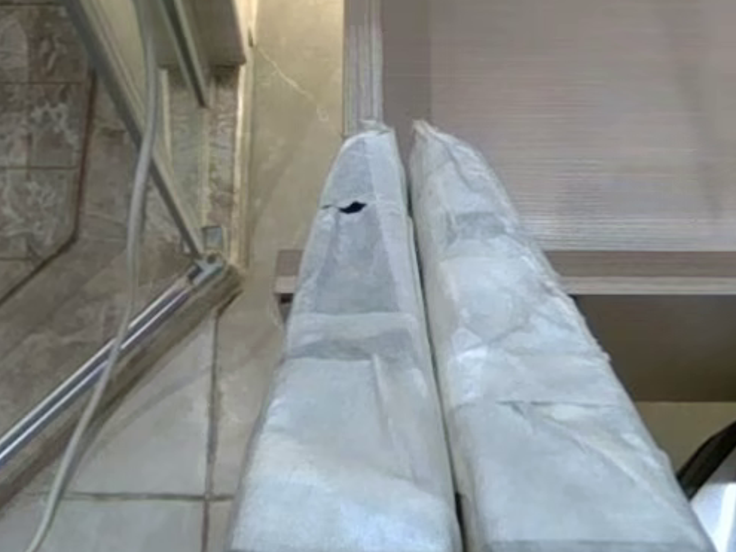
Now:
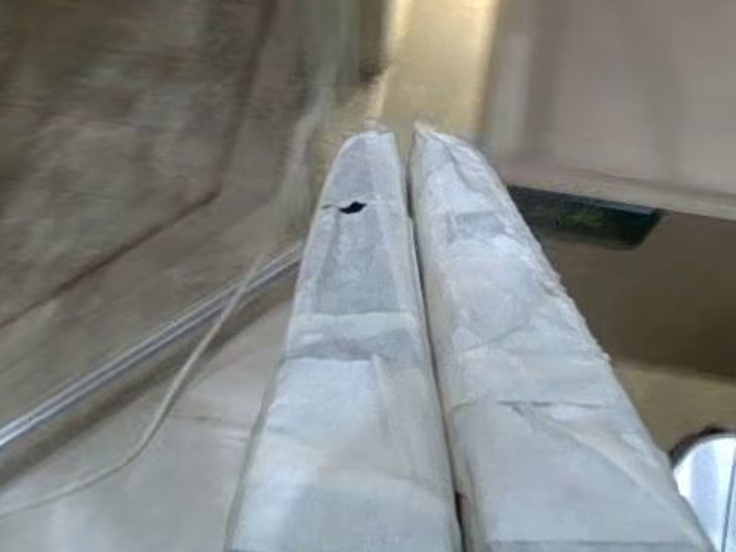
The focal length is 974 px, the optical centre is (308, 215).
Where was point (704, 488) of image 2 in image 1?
hidden
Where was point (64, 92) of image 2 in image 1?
out of view
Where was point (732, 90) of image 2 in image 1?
[636, 43]
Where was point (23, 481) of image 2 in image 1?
out of view
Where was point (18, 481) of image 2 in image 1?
out of view
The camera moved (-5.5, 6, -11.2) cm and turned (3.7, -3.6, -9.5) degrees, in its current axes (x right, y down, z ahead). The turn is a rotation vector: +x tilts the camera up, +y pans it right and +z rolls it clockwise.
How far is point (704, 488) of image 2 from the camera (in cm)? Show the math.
Match in image 1: hidden, so can't triangulate
Depth by eye ≈ 59.5 cm
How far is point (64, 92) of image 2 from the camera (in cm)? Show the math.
Match in image 1: out of view, so can't triangulate
Depth by eye ≈ 95.3 cm
